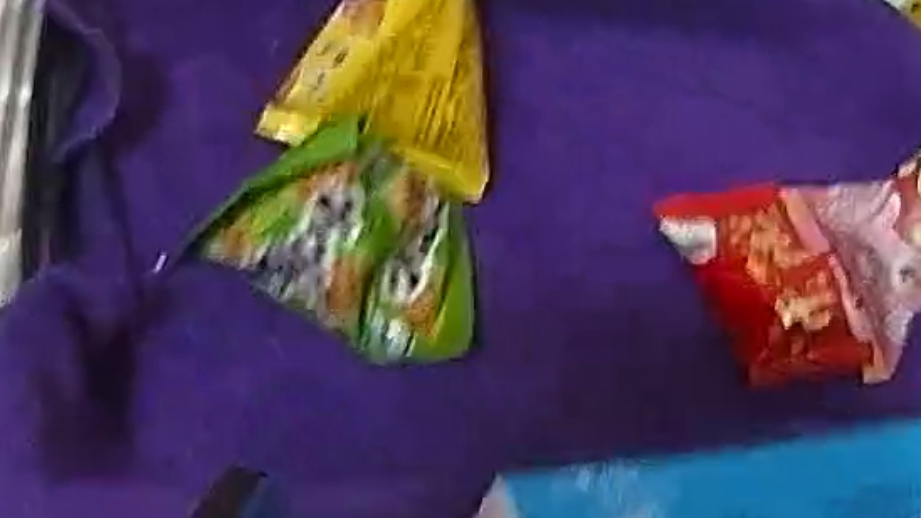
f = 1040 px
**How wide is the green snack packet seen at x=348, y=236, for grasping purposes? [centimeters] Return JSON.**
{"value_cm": 4.7}

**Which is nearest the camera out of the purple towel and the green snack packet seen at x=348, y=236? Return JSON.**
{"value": "green snack packet"}

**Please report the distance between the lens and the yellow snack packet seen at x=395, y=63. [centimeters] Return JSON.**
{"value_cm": 29.8}

